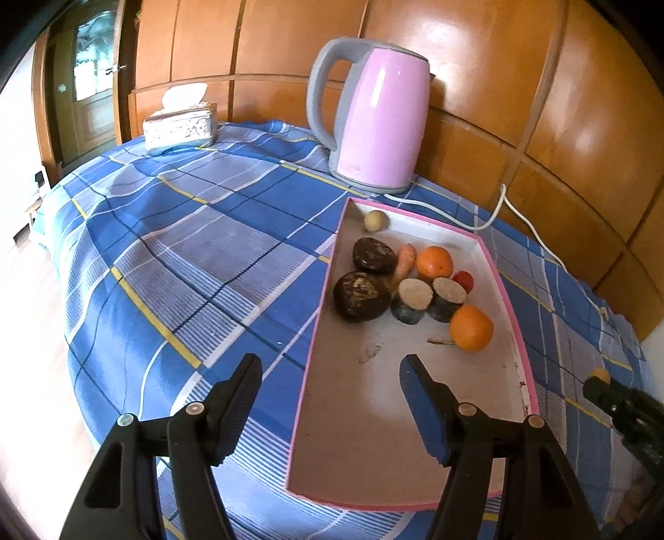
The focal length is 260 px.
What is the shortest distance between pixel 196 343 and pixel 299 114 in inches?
23.95

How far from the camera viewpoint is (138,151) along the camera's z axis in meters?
0.432

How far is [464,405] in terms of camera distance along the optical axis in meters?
0.072

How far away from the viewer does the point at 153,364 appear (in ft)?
0.496

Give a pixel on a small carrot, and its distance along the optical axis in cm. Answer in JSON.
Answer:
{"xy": [405, 262], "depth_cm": 24.3}

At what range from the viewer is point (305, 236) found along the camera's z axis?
0.277 metres

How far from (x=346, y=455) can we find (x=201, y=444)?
10.8 cm

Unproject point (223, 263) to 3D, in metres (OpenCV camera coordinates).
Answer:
(-0.102, -0.025, 0.229)

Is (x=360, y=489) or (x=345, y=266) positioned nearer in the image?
(x=360, y=489)

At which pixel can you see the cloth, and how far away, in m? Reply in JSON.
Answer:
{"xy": [187, 249], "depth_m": 0.234}

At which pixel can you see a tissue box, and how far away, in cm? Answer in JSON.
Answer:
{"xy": [181, 127], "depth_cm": 40.0}

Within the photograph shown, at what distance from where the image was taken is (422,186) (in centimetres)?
43.3

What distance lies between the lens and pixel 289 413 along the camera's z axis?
0.488ft

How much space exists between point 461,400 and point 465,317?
0.220ft

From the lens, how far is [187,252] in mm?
231

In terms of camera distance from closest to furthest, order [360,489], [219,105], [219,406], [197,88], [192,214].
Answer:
[219,406] < [360,489] < [192,214] < [197,88] < [219,105]

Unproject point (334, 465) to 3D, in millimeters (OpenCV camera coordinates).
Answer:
(3, 107, 128)

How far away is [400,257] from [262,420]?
0.631 feet

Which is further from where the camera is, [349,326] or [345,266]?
[345,266]

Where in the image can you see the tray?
(319, 334)

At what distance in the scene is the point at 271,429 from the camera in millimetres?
139

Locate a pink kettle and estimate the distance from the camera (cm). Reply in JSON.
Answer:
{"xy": [374, 116], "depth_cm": 29.2}
